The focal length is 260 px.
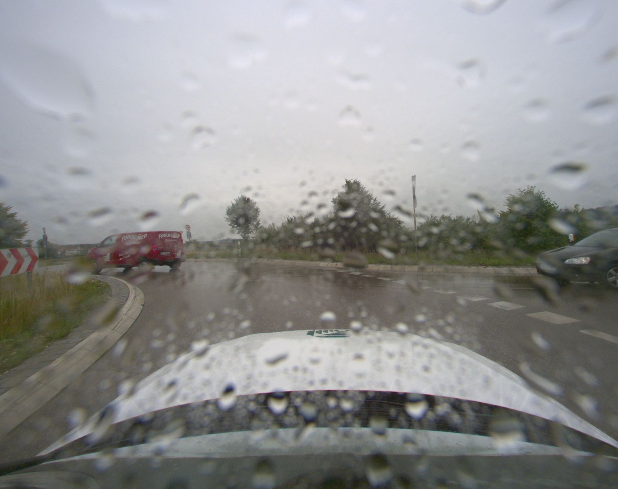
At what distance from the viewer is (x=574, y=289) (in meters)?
5.88

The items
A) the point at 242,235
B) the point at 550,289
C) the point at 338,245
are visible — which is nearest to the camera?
the point at 550,289

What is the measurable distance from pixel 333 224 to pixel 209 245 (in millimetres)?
30429

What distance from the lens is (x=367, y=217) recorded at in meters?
20.0

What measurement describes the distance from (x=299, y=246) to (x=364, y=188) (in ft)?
23.1

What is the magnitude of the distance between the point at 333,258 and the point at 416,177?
17.2 ft

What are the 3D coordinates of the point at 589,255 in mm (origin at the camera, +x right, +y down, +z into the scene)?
(6780, 263, 5965)

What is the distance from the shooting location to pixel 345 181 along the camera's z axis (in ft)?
62.8

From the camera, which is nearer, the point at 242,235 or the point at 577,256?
the point at 577,256

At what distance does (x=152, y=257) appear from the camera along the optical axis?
12335 millimetres

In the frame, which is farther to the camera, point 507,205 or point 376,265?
point 507,205

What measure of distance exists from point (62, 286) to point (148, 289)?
2.19 m

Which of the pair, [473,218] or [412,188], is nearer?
[412,188]

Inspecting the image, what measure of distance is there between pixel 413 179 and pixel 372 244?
10.2m

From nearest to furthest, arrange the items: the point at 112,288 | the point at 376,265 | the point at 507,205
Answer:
1. the point at 112,288
2. the point at 376,265
3. the point at 507,205

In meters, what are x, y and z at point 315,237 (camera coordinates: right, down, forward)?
(0.63, -0.61, 22.48)

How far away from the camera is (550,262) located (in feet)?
21.8

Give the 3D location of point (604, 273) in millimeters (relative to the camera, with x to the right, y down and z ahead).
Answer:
(6865, 667, 5734)

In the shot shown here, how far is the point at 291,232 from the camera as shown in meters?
23.7

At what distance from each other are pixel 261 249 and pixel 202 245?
2617 centimetres

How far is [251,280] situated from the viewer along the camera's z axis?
9.43 metres

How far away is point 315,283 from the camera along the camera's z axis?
8176 mm

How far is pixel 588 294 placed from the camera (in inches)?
223
